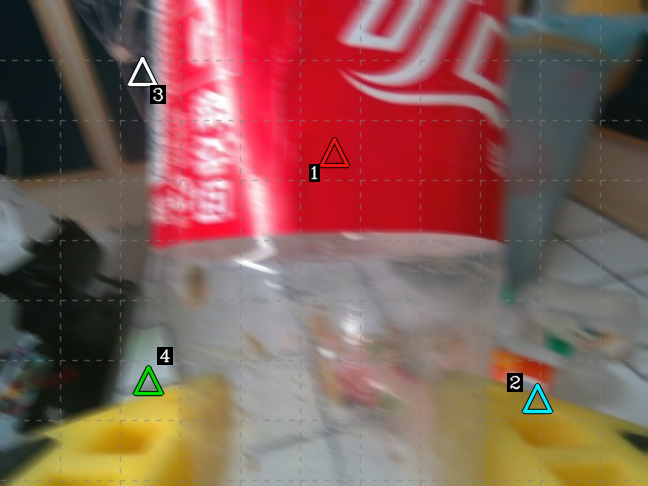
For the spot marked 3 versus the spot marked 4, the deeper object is the spot marked 3.
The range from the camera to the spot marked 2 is 7 cm.
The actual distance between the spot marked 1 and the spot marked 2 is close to 6 cm.
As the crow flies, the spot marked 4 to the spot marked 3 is 45 cm.
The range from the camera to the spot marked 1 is 5 cm.
